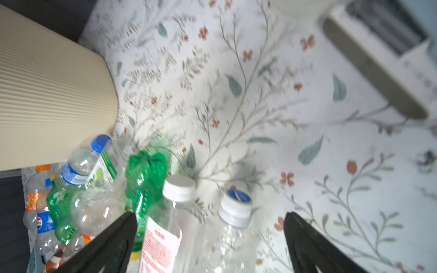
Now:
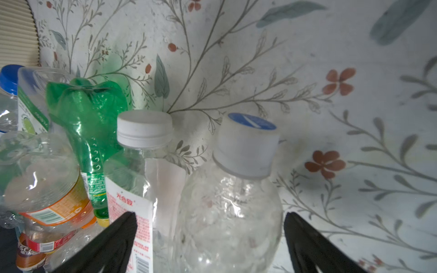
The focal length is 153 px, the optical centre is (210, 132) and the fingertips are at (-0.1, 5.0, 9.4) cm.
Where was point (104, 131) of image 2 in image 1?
[154, 186]
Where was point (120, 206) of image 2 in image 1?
[154, 239]
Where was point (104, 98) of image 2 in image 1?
[157, 165]
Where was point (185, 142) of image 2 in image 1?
[201, 199]
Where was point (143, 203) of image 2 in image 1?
[172, 238]
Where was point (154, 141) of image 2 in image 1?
[184, 198]
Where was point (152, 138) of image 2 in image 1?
[183, 196]
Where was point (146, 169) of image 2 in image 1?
[176, 215]
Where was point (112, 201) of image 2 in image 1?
[150, 235]
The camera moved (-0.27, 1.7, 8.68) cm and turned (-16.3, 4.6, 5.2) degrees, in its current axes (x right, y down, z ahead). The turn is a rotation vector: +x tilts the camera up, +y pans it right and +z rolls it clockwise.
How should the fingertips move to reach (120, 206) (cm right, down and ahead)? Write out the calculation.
Same point in image 1: (154, 239)
Lens distortion: small
Corrected for the turn = (154, 239) rotated by (16.3, -4.6, -5.2) degrees = (156, 190)
Shift in x = 156 - 120 = 36 px
Pixels from centre = 156 - 210 = -54 px
Depth = (focal length × move right - pixels from centre × move ahead) / shift = (153 × (-0.27) - (-54) × 8.68) / 36 = (-41.31 - (-468.72)) / 36 = 427.41 / 36 = 11.9 cm
Right of the camera ≈ -7.0 cm
Down from the camera ≈ 5.3 cm
Offset = (right, down, depth) - fingertips = (-7.0, 5.3, 11.9) - (-0.1, 5.0, 9.4) = (-6.9, 0.3, 2.5) cm
Between the fingers? no
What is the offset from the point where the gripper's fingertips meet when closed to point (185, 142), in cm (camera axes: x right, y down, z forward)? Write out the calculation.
Same point in image 1: (201, 199)
Lens distortion: small, but non-square pixels can throw off triangulation
Estimated depth ≈ 13.9 cm
Right of the camera = (x - centre x) × depth / focal length = (185 - 210) × 13.9 / 153 = -2.3 cm
Down from the camera = (y - centre y) × depth / focal length = (142 - 132) × 13.9 / 153 = 0.9 cm
Offset = (right, down, depth) - fingertips = (-2.3, 0.9, 13.9) - (-0.1, 5.0, 9.4) = (-2.2, -4.1, 4.5) cm
Between the fingers? no
